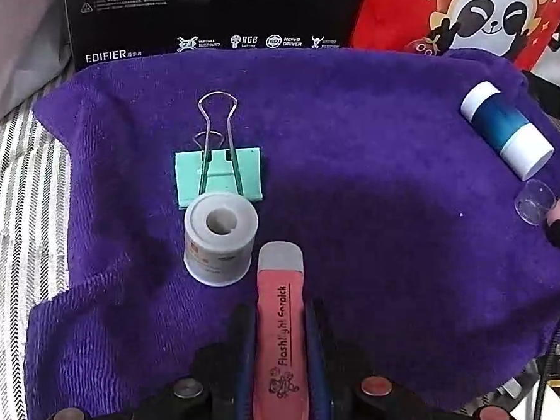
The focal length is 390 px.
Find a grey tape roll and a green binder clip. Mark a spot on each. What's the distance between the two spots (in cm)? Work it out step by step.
Grey tape roll: at (220, 238), depth ≈ 14.4 cm
Green binder clip: at (219, 168), depth ≈ 18.0 cm
Gap in the image plane ≈ 3.1 cm
Depth gap = 18.0 - 14.4 = 3.6 cm
Distance = sqrt(gap in the image plane^2 + depth gap^2) = sqrt(3.1^2 + 3.6^2) = 4.8 cm
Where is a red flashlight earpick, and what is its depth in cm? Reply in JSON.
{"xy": [282, 363], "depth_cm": 10.9}
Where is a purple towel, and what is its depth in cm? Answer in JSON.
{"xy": [380, 218], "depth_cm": 20.0}
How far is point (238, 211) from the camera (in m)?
0.151
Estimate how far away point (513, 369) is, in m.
0.140
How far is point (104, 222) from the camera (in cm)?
13.8
